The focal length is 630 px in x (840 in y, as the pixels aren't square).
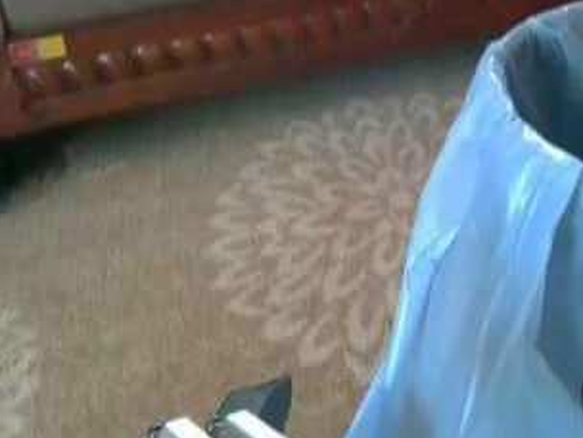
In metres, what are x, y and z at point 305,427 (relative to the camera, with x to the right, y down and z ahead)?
(0.014, 0.129, 0.528)

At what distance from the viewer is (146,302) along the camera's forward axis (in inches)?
26.50

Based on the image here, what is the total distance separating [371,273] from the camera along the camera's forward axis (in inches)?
25.50

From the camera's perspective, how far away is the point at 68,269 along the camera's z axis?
73.5 cm

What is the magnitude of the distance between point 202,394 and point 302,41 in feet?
1.216

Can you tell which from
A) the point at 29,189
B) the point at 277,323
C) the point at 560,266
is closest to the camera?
the point at 560,266

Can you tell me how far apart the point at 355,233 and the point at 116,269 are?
0.260 meters

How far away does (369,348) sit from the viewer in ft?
1.896

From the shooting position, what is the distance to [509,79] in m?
0.320

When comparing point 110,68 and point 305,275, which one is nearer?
point 305,275

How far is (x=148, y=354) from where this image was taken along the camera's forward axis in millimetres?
621

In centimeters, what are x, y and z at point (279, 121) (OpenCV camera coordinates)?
(-1.4, -10.4, 90.5)

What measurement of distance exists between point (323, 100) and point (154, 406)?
46.7 centimetres

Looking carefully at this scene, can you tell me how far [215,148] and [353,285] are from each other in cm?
31.3

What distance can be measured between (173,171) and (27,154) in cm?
22.6

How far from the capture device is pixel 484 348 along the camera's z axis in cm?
26.4

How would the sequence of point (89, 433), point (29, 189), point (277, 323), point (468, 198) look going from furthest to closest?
point (29, 189) → point (277, 323) → point (89, 433) → point (468, 198)

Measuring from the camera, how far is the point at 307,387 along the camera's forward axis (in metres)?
0.559

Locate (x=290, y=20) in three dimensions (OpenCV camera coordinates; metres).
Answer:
(0.001, -0.185, 0.784)

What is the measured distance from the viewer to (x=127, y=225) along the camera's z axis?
77.8 cm

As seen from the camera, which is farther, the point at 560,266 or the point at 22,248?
the point at 22,248

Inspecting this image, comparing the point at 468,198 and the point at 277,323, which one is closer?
the point at 468,198

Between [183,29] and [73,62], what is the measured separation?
0.123m
